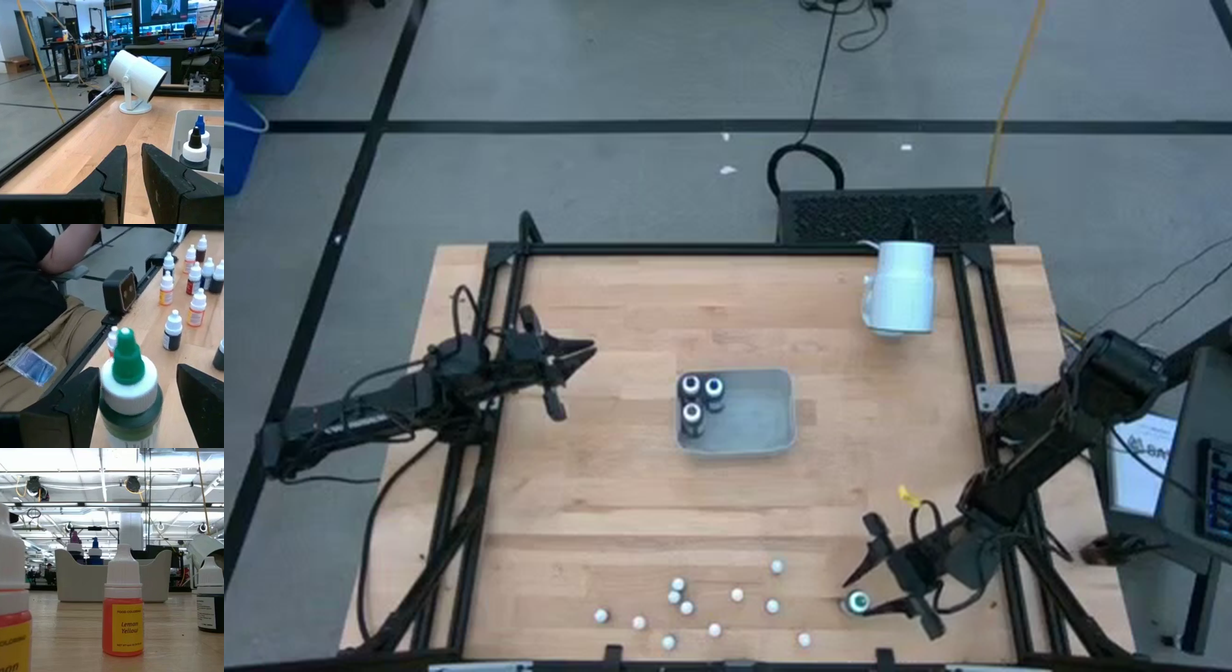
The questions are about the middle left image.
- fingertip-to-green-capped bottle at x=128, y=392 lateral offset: left: 0.7 centimetres
